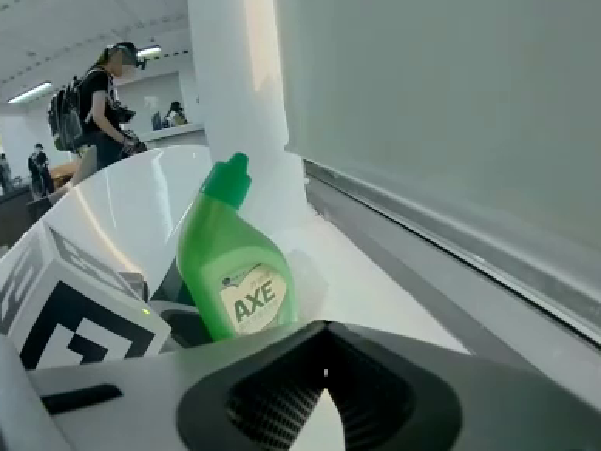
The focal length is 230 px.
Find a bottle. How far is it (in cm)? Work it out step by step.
Pixel: (235, 274)
Edges: (180, 269), (267, 236)
Size in the image = √((267 - 180)² + (269 - 236)²) = 93 px
True size ≈ 6.8 cm
Distance from the camera = focal length · true size / size in the image = 230 · 6.8 / 93 = 16.8 cm
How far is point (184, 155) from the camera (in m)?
0.966
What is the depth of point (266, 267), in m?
0.175
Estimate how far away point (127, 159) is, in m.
0.894
